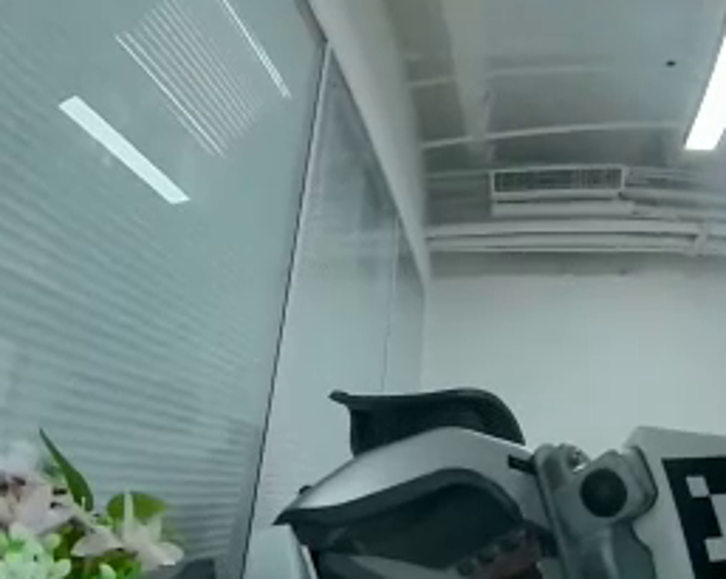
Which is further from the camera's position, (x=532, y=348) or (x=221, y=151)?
(x=532, y=348)

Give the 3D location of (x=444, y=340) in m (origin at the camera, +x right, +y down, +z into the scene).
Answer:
(0.624, 0.376, 3.267)

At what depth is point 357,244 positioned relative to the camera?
1.649m

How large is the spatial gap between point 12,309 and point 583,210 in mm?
3230

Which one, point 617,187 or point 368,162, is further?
point 617,187

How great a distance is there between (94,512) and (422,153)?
10.742 ft

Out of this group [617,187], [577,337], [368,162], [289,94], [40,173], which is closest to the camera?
[40,173]

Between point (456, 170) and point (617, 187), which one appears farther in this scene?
point (456, 170)

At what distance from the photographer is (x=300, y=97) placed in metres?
1.194

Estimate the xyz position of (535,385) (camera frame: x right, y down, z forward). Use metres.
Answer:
(1.229, 0.649, 2.976)

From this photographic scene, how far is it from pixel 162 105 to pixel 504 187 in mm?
2711

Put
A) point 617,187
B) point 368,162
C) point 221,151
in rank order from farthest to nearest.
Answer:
point 617,187 > point 368,162 > point 221,151

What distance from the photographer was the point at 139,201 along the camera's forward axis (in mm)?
580

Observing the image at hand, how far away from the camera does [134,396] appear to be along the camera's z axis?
0.545 meters

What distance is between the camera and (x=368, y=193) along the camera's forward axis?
1.846 meters

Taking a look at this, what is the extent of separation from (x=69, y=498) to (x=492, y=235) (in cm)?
324.5

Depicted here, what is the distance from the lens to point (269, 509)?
2.918 feet

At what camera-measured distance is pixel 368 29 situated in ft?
6.413

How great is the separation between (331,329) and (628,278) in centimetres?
285.7

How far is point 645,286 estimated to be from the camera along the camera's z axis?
123.39 inches

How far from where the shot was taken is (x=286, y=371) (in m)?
1.006

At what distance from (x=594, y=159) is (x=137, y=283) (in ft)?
11.467

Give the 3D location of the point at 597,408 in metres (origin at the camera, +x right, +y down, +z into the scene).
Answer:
(1.637, 0.767, 2.817)
